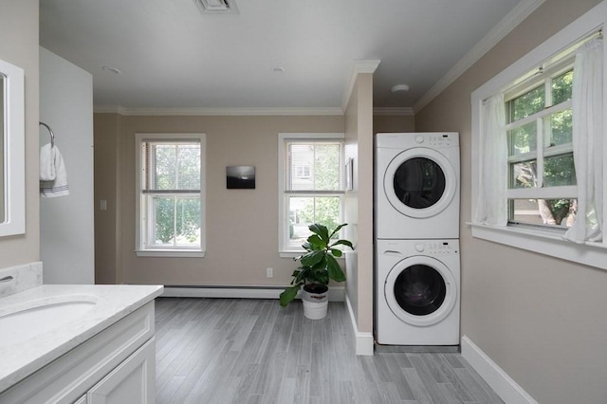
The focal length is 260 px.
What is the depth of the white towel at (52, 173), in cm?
138.2
